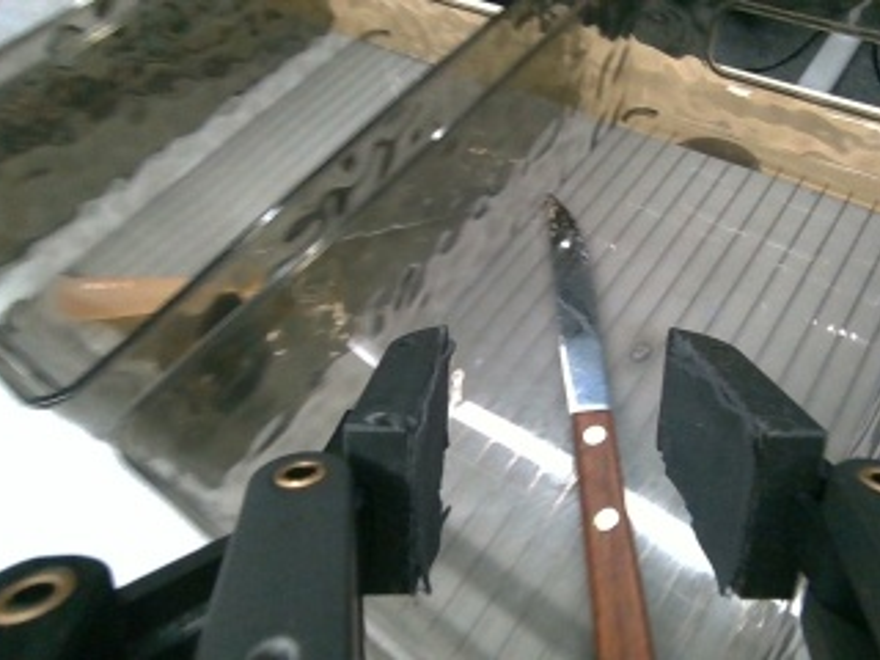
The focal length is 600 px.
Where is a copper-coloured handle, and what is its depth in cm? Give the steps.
Position in the image: (611, 567)
Edge pixels: (586, 539), (630, 533)
Size in the image = √((630 - 586)² + (539 - 533)²) = 44 px
Actual size ≈ 1.4 cm
Depth = focal length × actual size / size in the image = 600 × 1.4 / 44 = 19.1 cm
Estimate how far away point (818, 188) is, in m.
0.255
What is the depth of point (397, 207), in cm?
18.5
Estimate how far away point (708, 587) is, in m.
0.176
